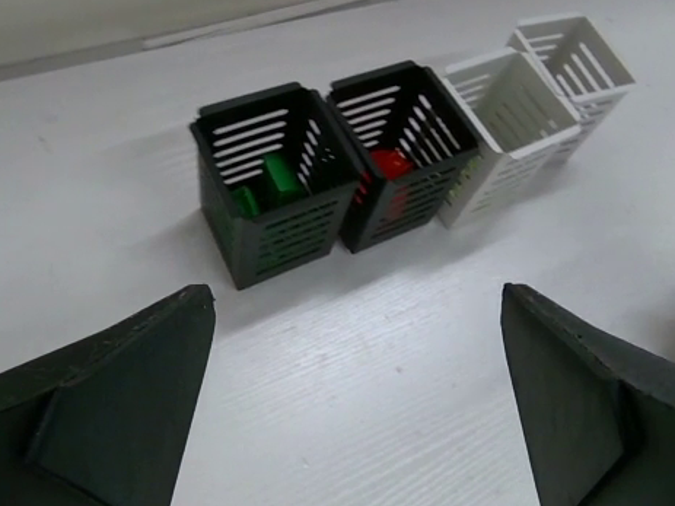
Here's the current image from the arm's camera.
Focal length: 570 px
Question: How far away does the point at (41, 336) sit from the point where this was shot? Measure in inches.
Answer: about 14.8 in

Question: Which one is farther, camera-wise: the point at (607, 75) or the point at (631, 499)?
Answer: the point at (607, 75)

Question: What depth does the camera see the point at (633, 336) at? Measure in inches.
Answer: about 17.7 in

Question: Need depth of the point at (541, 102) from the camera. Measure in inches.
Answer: about 16.5 in

